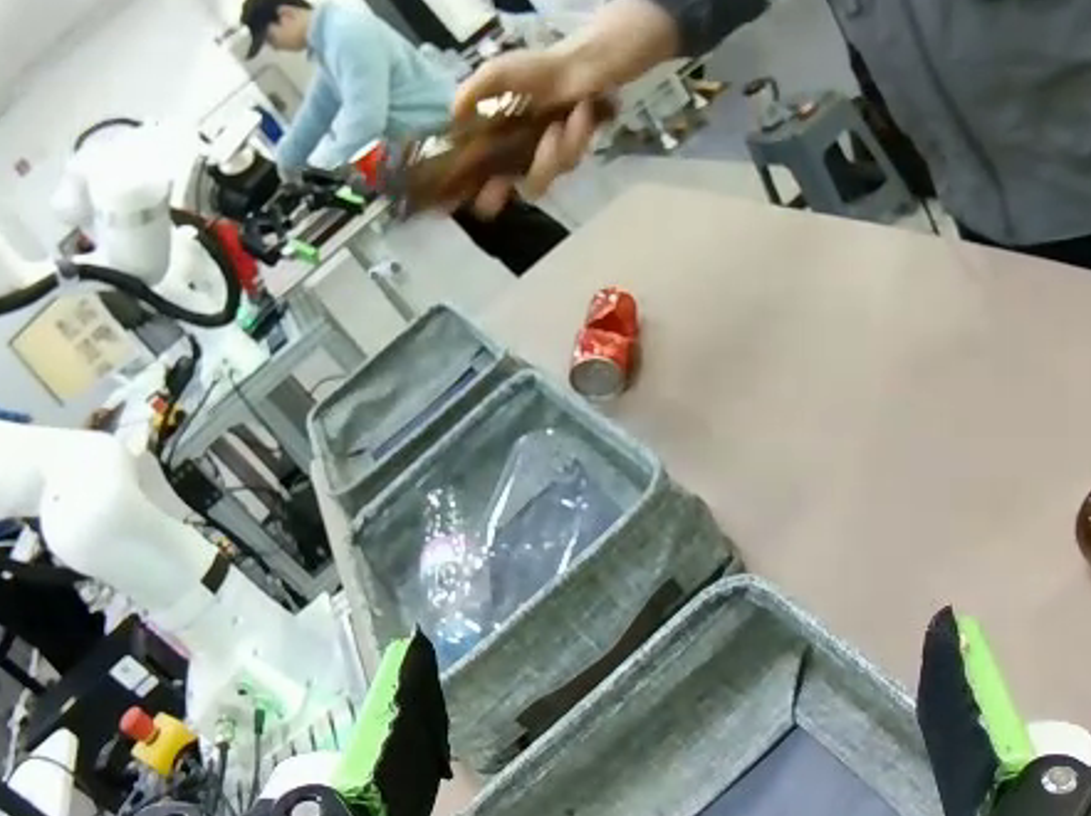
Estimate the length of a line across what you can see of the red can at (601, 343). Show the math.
Actual size: about 5.7 cm
Opposite edges: (577, 337), (637, 352)
Size in the image = sqrt((637 - 577)^2 + (352 - 337)^2) = 62 px
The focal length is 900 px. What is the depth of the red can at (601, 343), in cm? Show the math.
Depth = focal length * actual size / size in the image = 900 * 5.7 / 62 = 82.7 cm
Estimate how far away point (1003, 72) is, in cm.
49.8
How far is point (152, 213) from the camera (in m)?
1.009
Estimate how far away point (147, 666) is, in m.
2.216
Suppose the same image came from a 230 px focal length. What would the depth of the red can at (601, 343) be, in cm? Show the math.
Depth = focal length * actual size / size in the image = 230 * 5.7 / 62 = 21.1 cm
